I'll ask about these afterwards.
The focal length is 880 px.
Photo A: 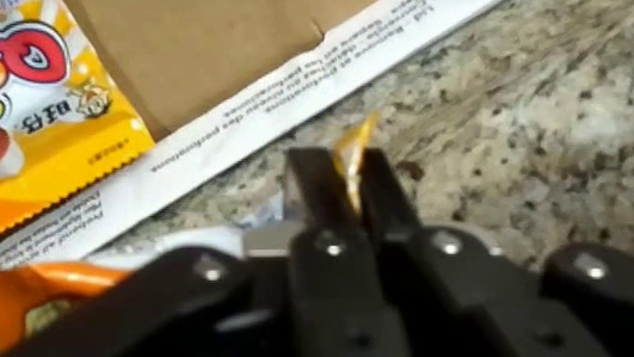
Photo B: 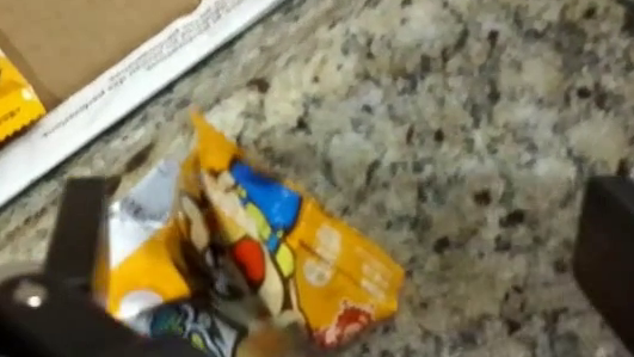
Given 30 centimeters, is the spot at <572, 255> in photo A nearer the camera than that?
Yes.
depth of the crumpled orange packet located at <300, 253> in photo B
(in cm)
22.9 centimeters.
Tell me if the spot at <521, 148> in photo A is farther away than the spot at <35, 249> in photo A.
No.
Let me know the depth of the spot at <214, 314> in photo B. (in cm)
22.5 centimeters.
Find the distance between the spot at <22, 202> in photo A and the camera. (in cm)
29.5 centimeters.
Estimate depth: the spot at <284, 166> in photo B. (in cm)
23.9 centimeters.
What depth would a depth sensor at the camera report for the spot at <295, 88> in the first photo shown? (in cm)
30.0 centimeters.
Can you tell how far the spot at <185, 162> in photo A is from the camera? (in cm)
30.0 centimeters.
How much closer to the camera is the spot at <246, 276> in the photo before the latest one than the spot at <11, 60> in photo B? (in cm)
19.0 centimeters.
